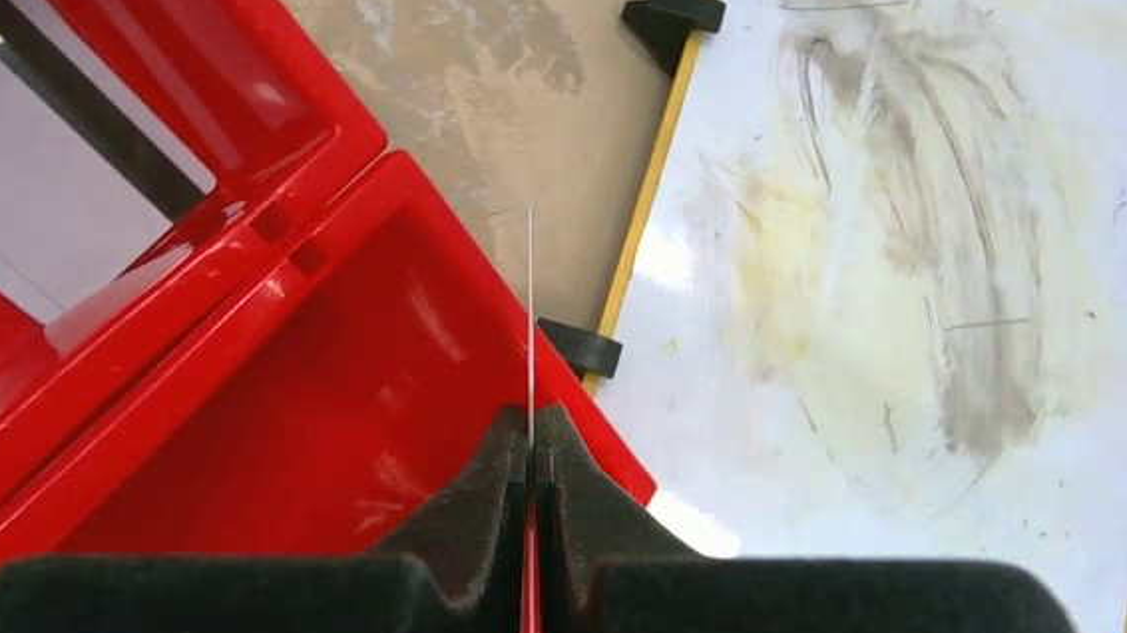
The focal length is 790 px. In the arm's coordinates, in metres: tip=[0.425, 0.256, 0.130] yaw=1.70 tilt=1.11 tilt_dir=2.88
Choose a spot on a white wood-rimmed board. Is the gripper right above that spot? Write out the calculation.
White wood-rimmed board: at (885, 307)
Where the gripper would land: (318, 414)
Offset right in the image ≈ 0.191 m
Offset up in the image ≈ 0.039 m
Image right, in the arm's axes = (cos(yaw), sin(yaw)) = (cos(1.70), sin(1.70)) = (-0.129, 0.992)
Image up, in the arm's axes = (-sin(yaw), cos(yaw)) = (-0.992, -0.129)
Move = offset right × image right + offset up × image up = 0.191 × (-0.129, 0.992) + 0.039 × (-0.992, -0.129) = (-0.063, 0.184) m
New position = tip + move = (0.425, 0.256) + (-0.063, 0.184) = (0.362, 0.440) m
Distance to move = √((-0.063)² + 0.184²) = 0.194 m
Lined up (within 0.02 m)? 0.194 ≥ 0.02, so no
